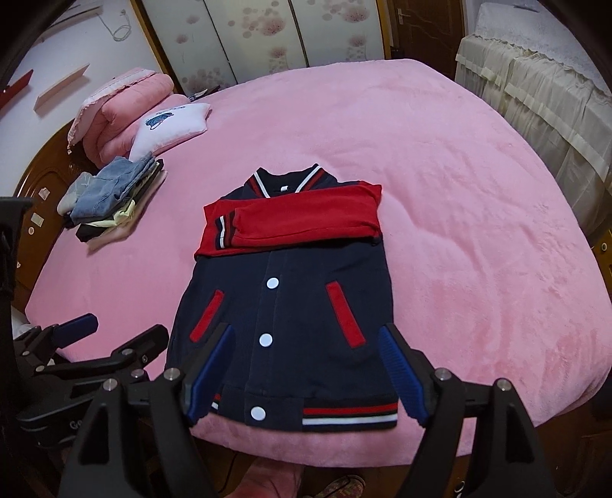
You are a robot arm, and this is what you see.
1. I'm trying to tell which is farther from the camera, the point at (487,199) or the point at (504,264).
Between the point at (487,199) and the point at (504,264), the one lying at greater depth is the point at (487,199).
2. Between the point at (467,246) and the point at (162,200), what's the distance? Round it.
The real-world distance between the point at (467,246) and the point at (162,200) is approximately 72 cm.
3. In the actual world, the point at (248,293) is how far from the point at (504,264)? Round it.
The distance from the point at (248,293) to the point at (504,264) is 39 cm.
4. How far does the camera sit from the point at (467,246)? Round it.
The distance from the camera to the point at (467,246) is 29 cm.
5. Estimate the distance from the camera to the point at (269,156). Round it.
The camera's distance to the point at (269,156) comes out to 52 cm.
